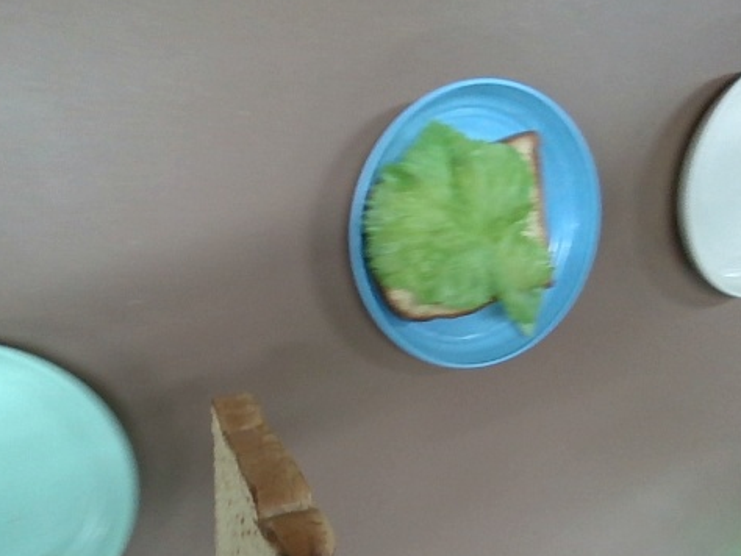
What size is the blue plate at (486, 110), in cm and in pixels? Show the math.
Real size ~ 19.8 cm
Edges: (474, 80), (474, 366)
Size in the image = 366 - 80 = 286 px
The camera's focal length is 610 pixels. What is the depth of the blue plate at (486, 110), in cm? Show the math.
Depth = focal length * real size / size in the image = 610 * 19.8 / 286 = 42.2 cm
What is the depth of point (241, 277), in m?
0.40
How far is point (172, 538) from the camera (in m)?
0.43
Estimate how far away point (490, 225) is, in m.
0.41
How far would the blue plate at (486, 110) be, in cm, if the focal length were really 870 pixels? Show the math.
Depth = focal length * real size / size in the image = 870 * 19.8 / 286 = 60.2 cm
